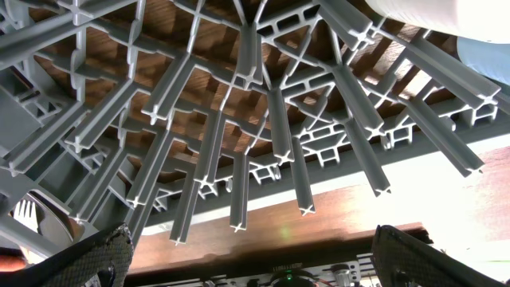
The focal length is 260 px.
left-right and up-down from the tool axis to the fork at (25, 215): left by 19 centimeters, down by 7 centimeters
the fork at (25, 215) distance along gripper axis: 9 centimeters
